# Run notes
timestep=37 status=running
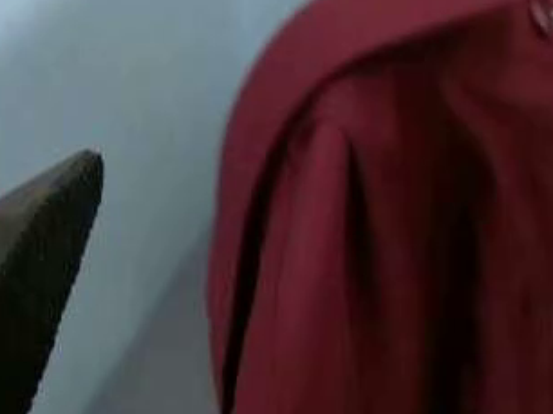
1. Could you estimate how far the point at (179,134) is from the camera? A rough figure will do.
The depth is 0.81 m.
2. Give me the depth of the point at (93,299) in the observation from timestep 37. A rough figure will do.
0.74 m or so.
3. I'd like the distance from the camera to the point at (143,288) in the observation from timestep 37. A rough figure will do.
Looks like 0.80 m.
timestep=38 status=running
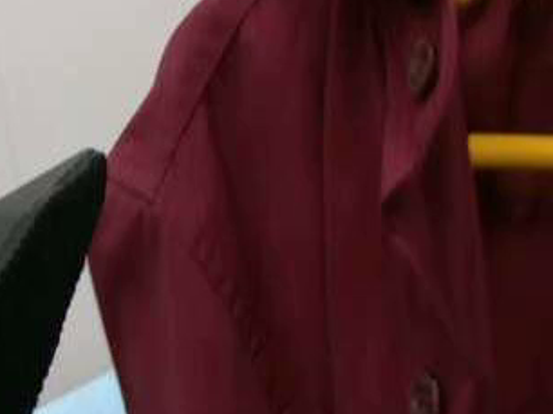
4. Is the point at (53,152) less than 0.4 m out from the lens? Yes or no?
no
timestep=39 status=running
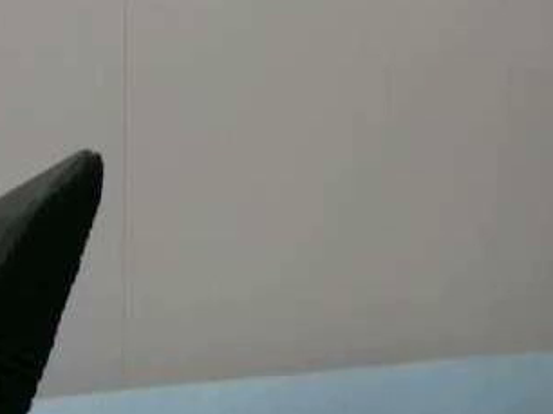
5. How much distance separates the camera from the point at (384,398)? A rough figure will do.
Approximately 0.60 m.
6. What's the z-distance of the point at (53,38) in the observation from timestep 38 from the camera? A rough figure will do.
Approximately 0.57 m.
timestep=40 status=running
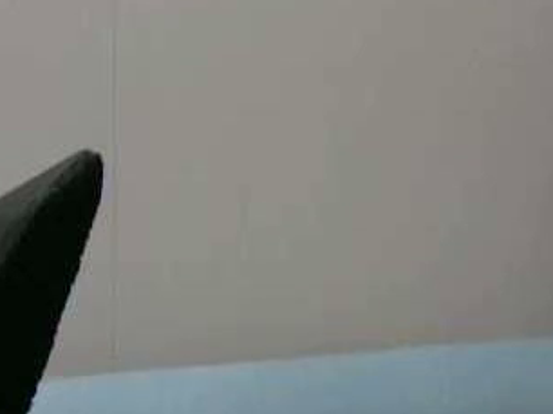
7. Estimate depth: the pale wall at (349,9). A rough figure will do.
That's 0.63 m.
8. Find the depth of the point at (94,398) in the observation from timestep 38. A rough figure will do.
It's roughly 0.60 m from the lens.
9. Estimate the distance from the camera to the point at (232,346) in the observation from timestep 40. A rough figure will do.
Close to 0.65 m.
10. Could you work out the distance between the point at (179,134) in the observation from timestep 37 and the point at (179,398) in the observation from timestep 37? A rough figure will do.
It comes to 0.26 m.
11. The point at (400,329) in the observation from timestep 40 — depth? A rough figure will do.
I'd say 0.69 m.
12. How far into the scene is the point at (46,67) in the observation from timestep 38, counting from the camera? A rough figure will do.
Looks like 0.57 m.
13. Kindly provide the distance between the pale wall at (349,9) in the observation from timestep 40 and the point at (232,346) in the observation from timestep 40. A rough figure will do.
Approximately 0.30 m.
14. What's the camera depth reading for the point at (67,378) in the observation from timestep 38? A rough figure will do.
0.62 m.
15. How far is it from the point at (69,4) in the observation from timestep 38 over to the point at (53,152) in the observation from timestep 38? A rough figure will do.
Roughly 0.11 m in a straight line.
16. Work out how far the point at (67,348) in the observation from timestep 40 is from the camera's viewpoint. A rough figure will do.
The point at (67,348) in the observation from timestep 40 sits about 0.60 m away.
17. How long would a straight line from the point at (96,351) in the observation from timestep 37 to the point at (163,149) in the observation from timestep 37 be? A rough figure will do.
My estimate is 0.21 m.
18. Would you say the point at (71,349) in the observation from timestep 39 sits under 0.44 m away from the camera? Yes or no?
no
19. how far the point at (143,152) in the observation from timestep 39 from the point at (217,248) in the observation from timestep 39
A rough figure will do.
It comes to 0.11 m.
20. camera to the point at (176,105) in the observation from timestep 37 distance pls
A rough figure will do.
It's 0.79 m away.
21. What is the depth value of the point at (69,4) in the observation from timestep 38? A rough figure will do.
0.57 m or so.
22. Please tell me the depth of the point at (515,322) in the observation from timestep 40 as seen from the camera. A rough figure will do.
That's 0.73 m.
